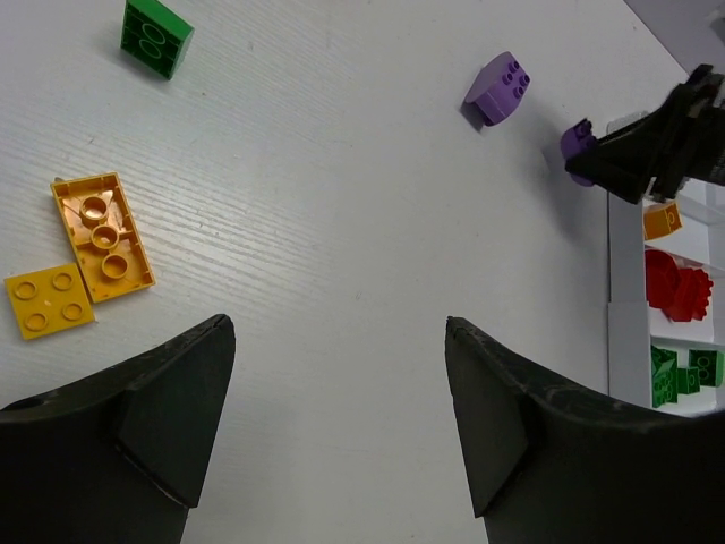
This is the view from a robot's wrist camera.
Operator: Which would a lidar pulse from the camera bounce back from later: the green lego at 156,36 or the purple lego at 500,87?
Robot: the purple lego
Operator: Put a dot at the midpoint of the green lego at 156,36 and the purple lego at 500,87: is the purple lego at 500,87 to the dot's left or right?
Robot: right
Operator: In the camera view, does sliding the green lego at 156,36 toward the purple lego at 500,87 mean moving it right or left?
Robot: right
